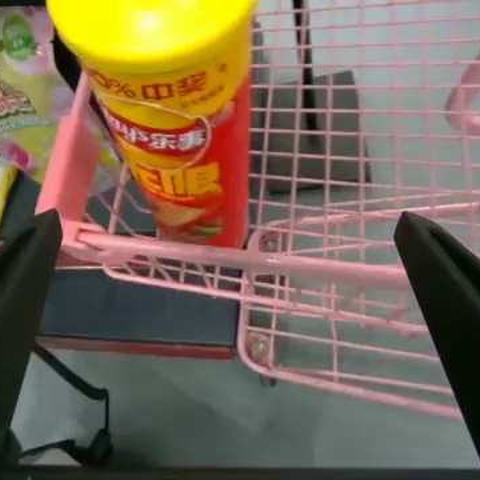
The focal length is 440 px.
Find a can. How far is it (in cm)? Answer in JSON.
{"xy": [160, 48], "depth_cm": 13.0}
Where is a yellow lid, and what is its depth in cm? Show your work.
Position in the image: (131, 35)
Edges: (62, 36), (234, 36)
Apparent span = 234 - 62 = 172 px
True span ~ 5.3 cm
Distance from the camera = focal length * true span / apparent span = 440 * 5.3 / 172 = 13.6 cm
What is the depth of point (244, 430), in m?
0.87
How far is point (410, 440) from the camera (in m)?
0.79
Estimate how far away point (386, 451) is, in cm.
78.7
